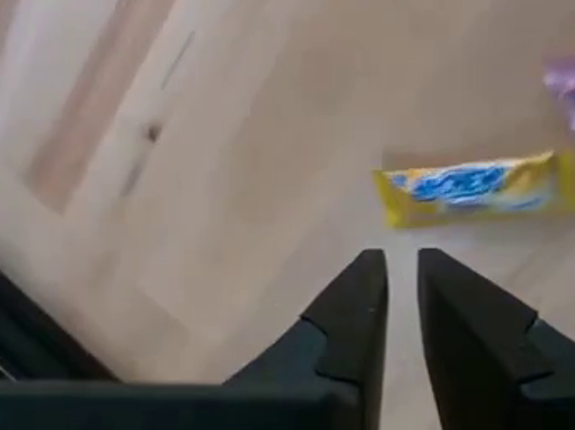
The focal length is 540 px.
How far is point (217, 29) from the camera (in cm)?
18.9
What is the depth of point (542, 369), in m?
0.060
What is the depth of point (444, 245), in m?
0.184
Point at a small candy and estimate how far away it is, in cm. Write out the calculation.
Location: (519, 185)
Edge pixels: (381, 200), (574, 179)
Apparent size = √((574 - 381)² + (200 - 179)²) = 194 px
Physical size ≈ 6.2 cm
Depth = focal length × physical size / apparent size = 540 × 6.2 / 194 = 17.3 cm
